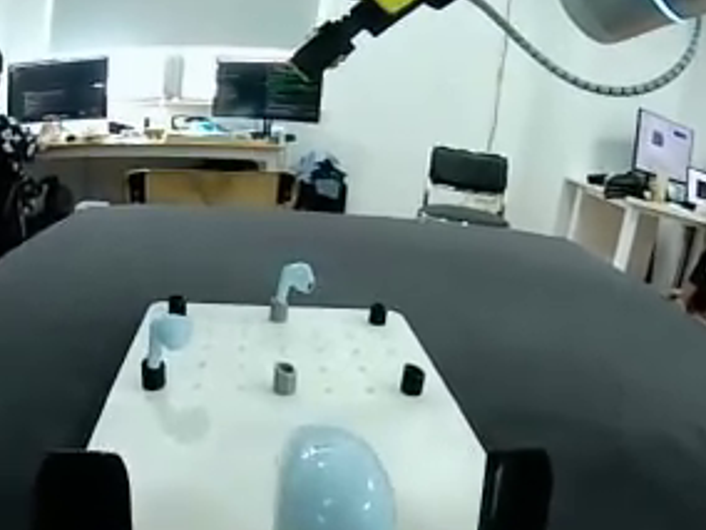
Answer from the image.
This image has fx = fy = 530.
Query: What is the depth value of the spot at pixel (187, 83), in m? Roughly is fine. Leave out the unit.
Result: 2.61
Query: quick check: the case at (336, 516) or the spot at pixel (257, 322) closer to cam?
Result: case at (336, 516)
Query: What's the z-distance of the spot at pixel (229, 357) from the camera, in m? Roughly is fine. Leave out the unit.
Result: 0.26
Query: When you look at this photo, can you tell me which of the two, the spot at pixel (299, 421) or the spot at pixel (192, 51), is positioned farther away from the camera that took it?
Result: spot at pixel (192, 51)
